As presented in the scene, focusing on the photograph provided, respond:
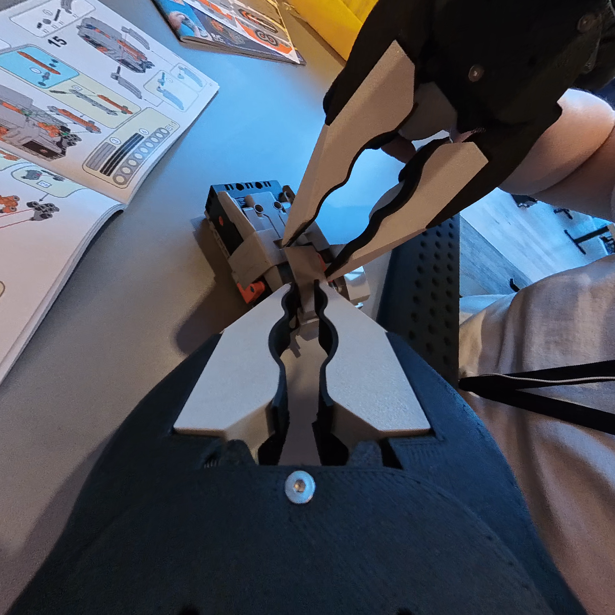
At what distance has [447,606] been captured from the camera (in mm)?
37

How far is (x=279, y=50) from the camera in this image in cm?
33.9

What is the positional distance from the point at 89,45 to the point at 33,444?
11.14 inches

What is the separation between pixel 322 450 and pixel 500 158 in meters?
0.20

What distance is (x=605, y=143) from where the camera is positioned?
0.866ft

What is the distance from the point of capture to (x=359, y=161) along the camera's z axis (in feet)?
1.14

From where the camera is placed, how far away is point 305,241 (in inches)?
6.65

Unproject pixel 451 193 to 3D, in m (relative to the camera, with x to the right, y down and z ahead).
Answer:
(0.075, -0.059, 0.133)

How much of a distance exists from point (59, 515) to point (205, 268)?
14.3 centimetres

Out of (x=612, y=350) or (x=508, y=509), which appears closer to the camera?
(x=508, y=509)

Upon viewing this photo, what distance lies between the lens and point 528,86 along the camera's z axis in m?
0.11

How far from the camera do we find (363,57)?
0.11 m

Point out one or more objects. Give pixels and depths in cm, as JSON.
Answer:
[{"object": "colourful leaflet", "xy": [233, 26], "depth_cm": 30.6}, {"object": "open instruction booklet", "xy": [83, 99], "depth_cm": 17.7}, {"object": "yellow box", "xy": [329, 20], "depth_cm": 40.8}]

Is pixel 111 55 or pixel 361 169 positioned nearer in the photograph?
pixel 111 55

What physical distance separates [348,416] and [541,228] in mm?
4659

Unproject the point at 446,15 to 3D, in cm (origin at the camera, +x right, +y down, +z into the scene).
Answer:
(5.6, -11.6, 10.3)

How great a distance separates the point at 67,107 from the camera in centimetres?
16.8

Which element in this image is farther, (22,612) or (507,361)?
(507,361)
